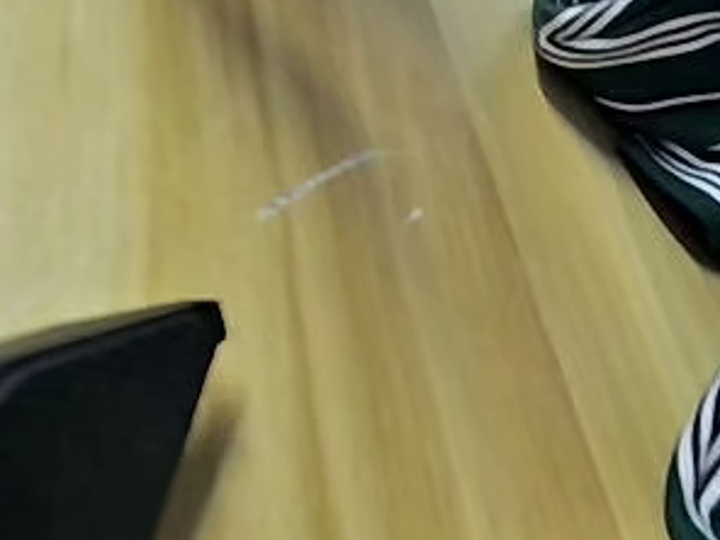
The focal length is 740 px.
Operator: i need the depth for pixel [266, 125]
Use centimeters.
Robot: Depth: 16.1 cm.
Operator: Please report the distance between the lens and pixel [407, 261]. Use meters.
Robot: Roughly 0.151 m.
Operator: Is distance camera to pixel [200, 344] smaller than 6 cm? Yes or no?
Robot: no
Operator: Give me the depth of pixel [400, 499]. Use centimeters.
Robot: 11.9 cm, roughly.
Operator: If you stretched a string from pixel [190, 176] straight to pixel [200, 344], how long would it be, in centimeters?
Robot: Around 6.0 cm, point to point.
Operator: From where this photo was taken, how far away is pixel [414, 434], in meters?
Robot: 0.127 m, roughly.
